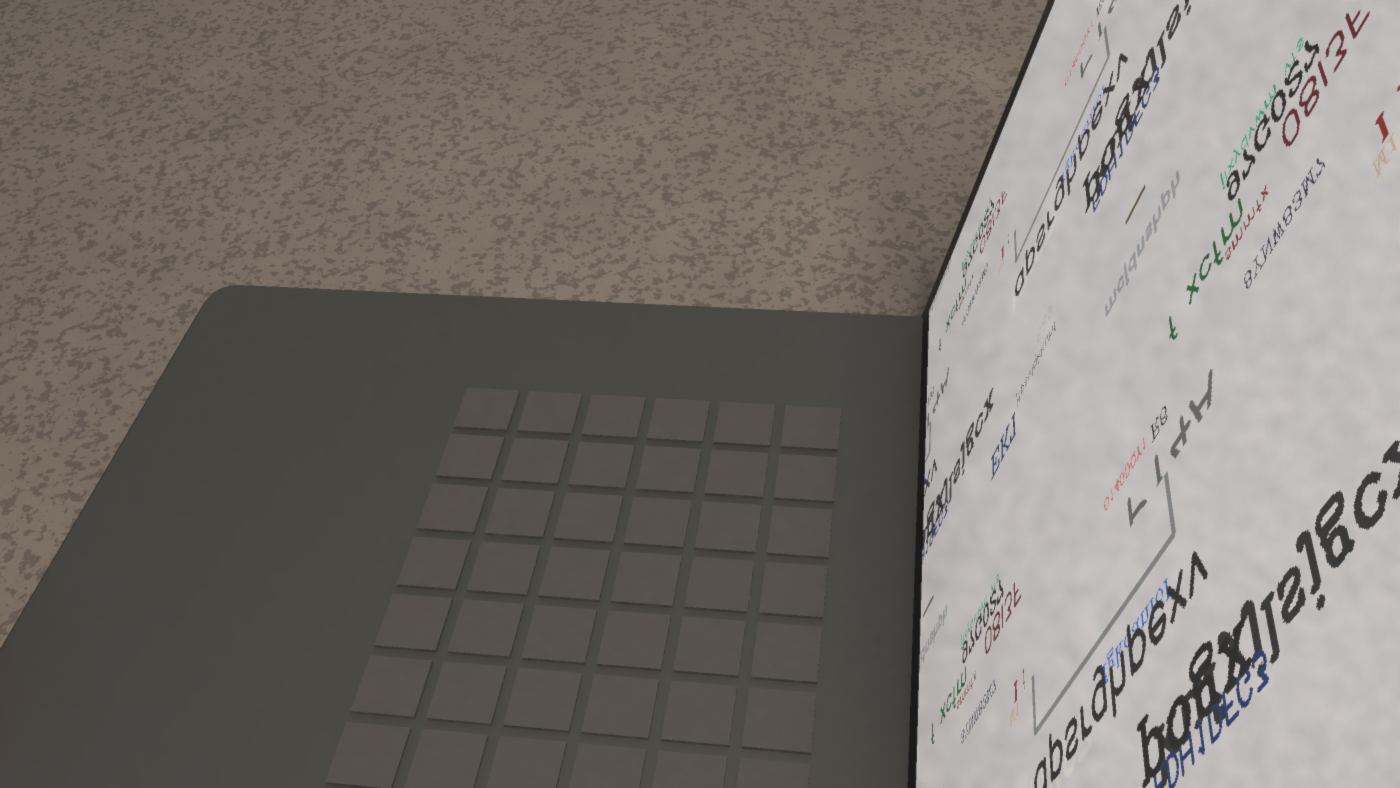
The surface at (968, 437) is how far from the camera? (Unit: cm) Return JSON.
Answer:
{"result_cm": 32.1}
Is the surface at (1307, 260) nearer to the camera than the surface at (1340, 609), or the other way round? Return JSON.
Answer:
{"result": "surface at (1340, 609)"}
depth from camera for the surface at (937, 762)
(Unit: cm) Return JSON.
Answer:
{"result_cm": 28.4}
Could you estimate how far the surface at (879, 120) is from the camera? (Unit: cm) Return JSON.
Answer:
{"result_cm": 51.4}
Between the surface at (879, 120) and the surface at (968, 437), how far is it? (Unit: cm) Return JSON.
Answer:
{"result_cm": 22.4}
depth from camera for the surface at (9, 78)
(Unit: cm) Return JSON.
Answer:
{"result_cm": 57.4}
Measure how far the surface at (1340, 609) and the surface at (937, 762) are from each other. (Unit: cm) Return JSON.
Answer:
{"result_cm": 15.5}
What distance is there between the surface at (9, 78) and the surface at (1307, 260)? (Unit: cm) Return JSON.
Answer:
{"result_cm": 55.9}
